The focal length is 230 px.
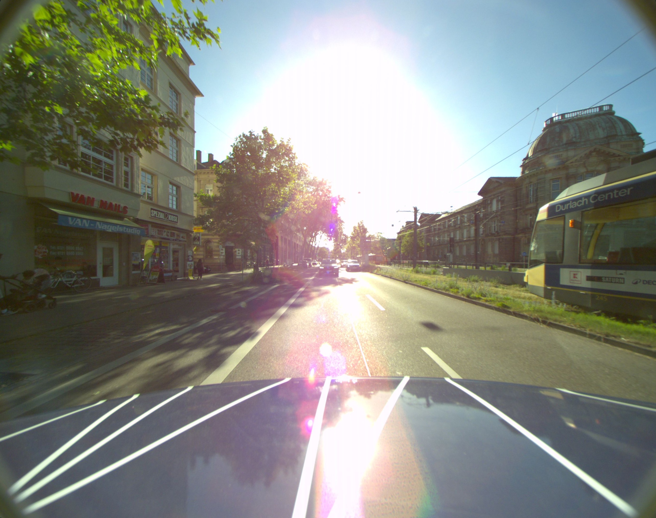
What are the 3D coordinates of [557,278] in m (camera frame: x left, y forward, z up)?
(-5.88, 5.92, -0.44)

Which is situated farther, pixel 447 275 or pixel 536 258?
pixel 447 275

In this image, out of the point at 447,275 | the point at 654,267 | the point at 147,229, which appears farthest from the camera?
the point at 447,275

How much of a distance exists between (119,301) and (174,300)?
1893mm

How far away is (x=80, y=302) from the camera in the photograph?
28.5ft

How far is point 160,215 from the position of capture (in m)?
14.7

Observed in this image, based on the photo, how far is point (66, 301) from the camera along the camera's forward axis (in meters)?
8.73

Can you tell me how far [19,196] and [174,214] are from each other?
26.1ft

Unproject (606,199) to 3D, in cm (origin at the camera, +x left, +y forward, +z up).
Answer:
(-588, 488, 131)

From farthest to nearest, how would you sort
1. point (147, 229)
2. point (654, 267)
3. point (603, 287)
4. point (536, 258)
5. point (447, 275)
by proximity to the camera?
point (447, 275) > point (147, 229) > point (536, 258) > point (603, 287) > point (654, 267)

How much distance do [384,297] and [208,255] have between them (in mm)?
28654

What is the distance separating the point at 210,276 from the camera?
22513 millimetres

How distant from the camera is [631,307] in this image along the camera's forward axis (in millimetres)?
4477

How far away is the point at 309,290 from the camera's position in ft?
41.7

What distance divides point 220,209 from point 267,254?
104 ft

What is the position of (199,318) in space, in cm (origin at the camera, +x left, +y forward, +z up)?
(403, 715, -175)

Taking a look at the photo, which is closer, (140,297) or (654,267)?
(654,267)

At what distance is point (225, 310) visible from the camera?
8234 millimetres

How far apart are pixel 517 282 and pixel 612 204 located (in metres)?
3.31

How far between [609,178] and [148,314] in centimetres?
1258

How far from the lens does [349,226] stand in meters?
46.8

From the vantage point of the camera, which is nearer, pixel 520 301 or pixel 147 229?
pixel 520 301

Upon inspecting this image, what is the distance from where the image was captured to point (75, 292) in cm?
967
